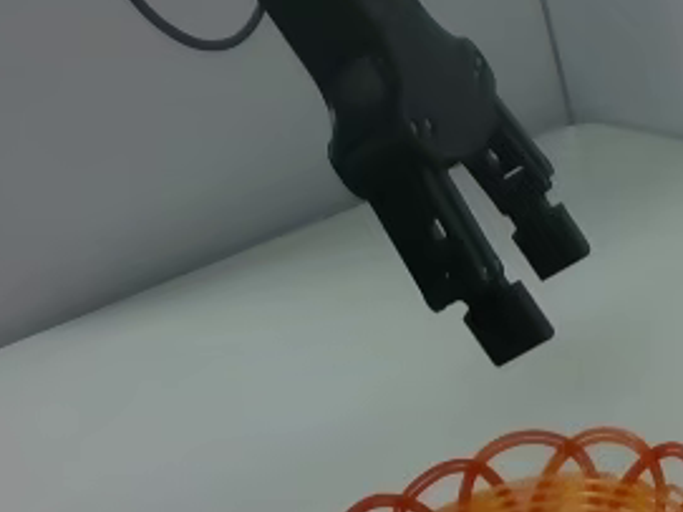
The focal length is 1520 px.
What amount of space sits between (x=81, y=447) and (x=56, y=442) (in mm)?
23

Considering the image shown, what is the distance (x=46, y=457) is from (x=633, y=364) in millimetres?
285

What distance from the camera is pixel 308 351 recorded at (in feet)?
2.517

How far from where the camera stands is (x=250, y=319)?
2.759 ft

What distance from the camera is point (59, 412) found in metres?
0.788

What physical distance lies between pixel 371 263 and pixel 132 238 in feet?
0.565

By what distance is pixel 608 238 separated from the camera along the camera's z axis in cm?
79.3

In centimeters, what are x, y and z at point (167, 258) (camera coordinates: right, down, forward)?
(-10.9, 0.2, 96.8)

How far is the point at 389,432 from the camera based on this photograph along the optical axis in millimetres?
646

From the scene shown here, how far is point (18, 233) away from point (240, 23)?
18.6cm

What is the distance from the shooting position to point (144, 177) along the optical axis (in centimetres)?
95.3

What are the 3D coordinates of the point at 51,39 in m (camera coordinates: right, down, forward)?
(-0.171, -0.128, 0.917)

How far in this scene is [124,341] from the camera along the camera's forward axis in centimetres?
87.1

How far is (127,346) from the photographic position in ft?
2.821

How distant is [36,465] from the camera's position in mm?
729

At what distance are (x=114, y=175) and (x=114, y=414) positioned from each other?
8.95 inches

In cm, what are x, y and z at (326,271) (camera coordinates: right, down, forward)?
(-0.9, 0.9, 88.6)
